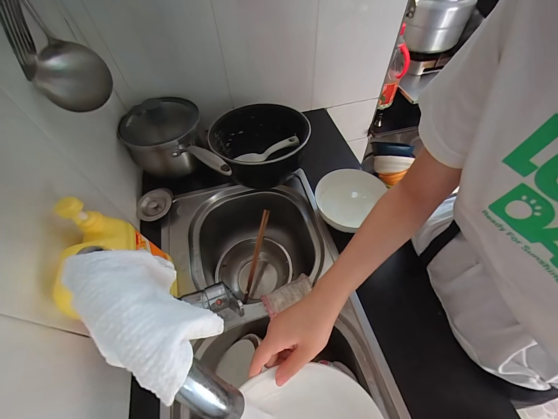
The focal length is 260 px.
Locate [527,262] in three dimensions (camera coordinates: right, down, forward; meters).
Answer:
(0.247, 0.053, 0.254)

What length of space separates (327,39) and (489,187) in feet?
2.439

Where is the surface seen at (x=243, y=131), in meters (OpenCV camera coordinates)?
(-0.096, -0.212, 0.695)

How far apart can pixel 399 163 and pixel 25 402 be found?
1.409 meters

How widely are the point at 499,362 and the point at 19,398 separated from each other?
0.763 metres

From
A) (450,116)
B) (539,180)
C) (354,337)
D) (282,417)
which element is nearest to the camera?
(539,180)

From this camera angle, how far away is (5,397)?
1.403 feet

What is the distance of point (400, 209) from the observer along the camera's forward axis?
35.1 cm

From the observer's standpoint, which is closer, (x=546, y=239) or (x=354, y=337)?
(x=546, y=239)

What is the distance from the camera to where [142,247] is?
0.421 meters

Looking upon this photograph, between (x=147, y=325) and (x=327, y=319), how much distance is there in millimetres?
210

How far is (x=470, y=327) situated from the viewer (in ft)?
1.314

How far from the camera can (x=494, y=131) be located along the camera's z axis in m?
0.225

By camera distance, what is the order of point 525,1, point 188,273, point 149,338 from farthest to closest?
point 188,273, point 525,1, point 149,338

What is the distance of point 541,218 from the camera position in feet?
0.747

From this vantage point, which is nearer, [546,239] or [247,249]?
[546,239]

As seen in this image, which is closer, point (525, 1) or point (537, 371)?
point (525, 1)

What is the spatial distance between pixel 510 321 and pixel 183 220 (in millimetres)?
599

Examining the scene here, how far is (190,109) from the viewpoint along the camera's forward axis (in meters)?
0.626

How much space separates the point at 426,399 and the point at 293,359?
315 mm

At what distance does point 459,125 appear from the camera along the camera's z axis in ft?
0.852

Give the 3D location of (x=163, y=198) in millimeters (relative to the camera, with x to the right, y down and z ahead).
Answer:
(-280, -28, 622)

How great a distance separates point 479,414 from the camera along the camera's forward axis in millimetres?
404
